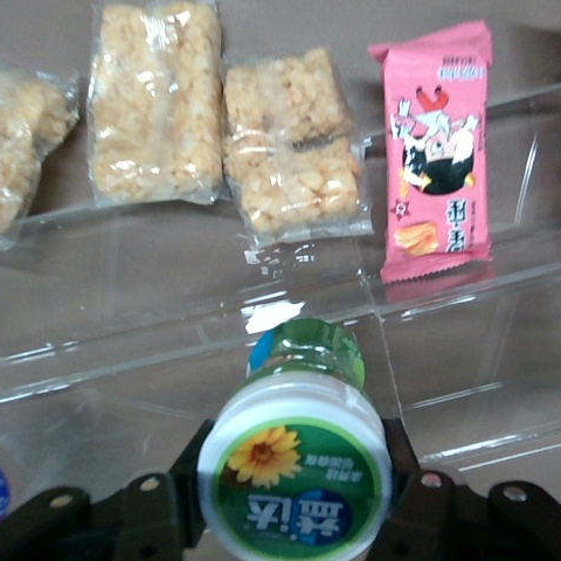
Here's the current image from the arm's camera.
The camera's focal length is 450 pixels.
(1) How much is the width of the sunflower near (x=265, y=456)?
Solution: 0.7 in
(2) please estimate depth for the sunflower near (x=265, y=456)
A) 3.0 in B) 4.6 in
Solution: B
